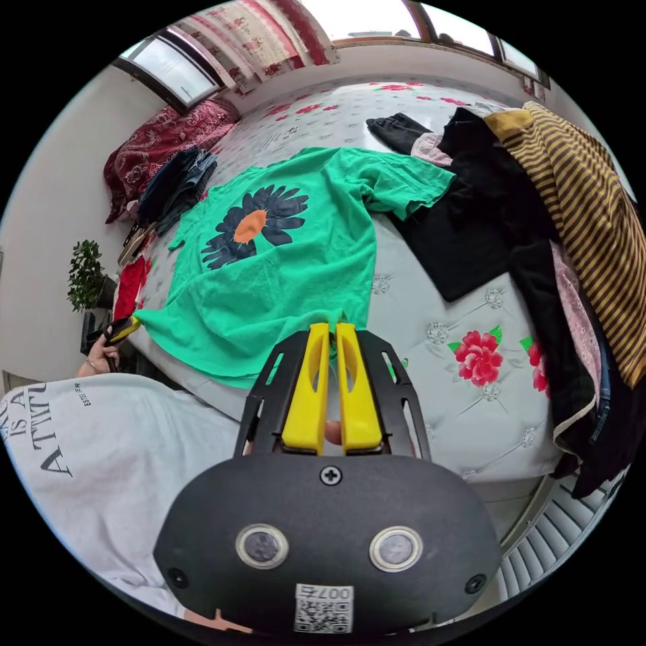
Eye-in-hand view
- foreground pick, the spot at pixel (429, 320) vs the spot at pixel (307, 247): The spot at pixel (429, 320).
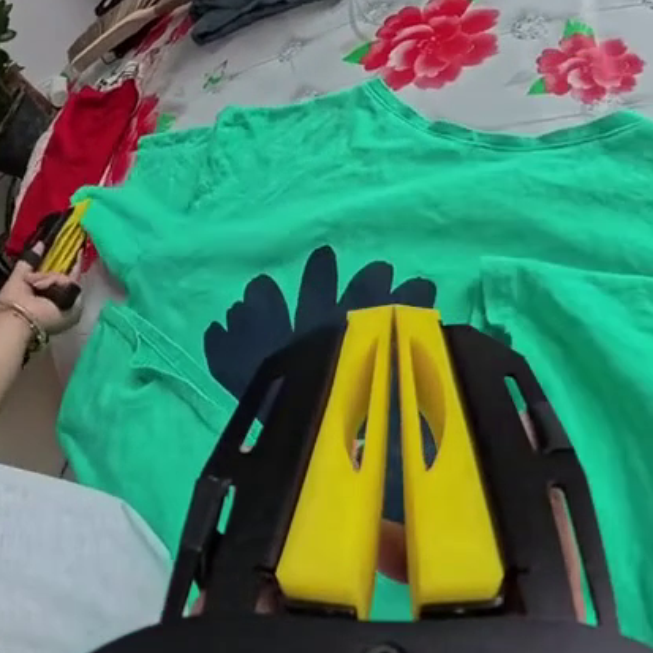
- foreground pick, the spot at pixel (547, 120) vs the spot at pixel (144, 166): The spot at pixel (547, 120).
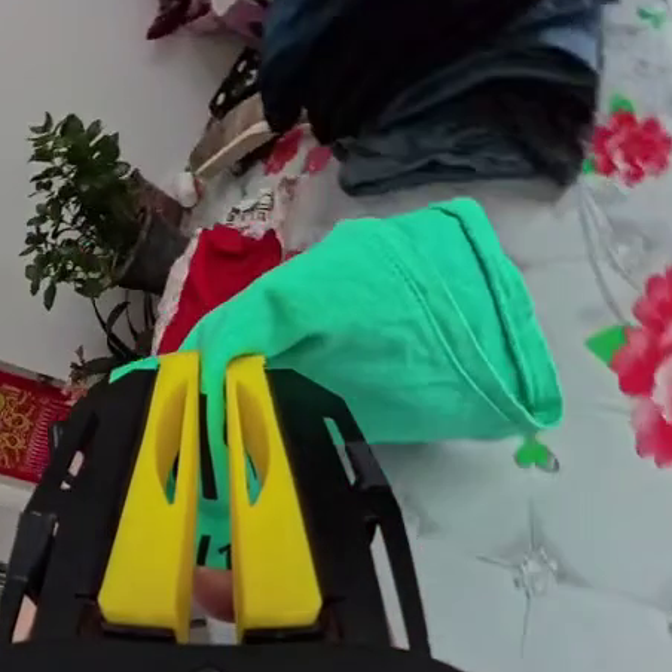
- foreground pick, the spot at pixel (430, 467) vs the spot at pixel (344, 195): The spot at pixel (430, 467).
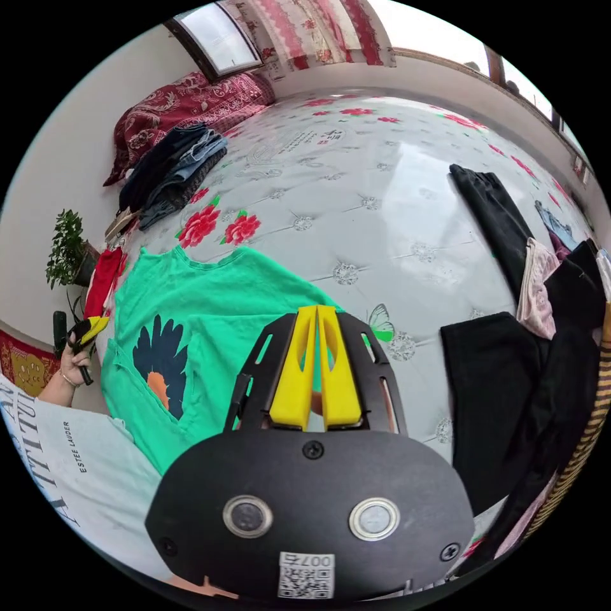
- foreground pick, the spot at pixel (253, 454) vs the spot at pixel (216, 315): The spot at pixel (253, 454).
